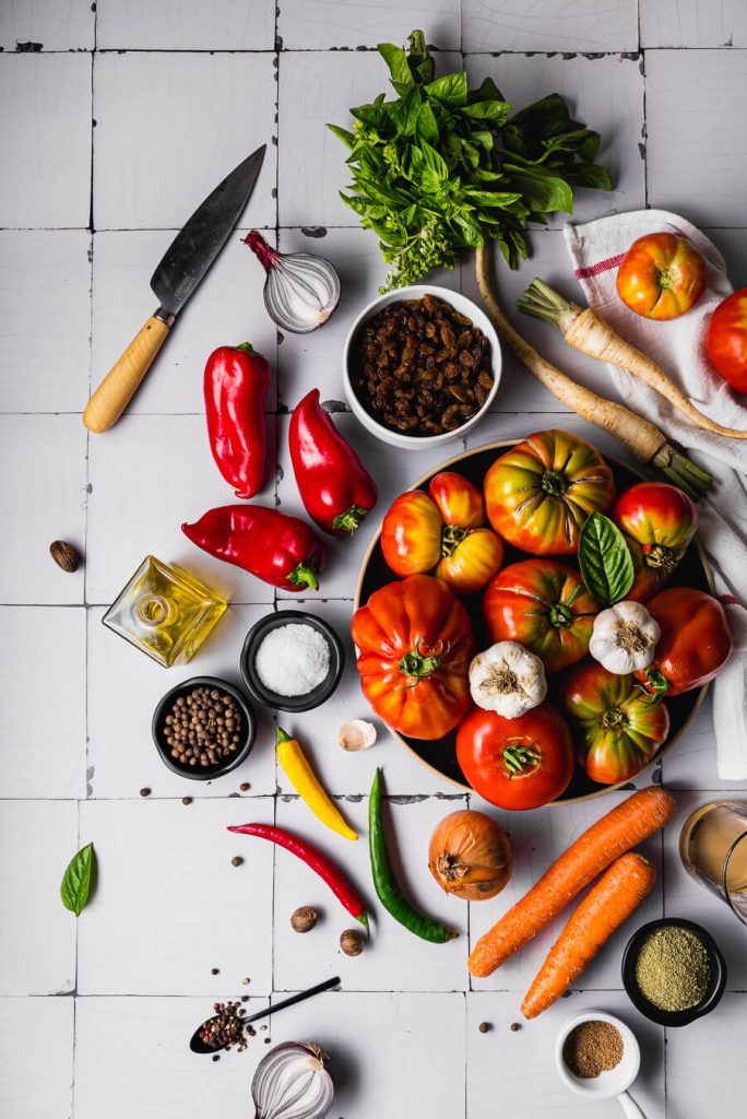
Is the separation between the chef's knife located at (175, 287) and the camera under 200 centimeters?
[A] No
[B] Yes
[B]
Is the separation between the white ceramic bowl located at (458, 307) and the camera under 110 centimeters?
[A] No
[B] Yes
[B]
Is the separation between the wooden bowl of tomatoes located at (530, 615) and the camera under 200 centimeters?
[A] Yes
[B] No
[A]
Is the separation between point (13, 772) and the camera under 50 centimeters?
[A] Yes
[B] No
[B]
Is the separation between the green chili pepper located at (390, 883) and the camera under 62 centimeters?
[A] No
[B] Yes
[A]
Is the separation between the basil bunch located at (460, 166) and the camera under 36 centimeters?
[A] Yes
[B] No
[B]
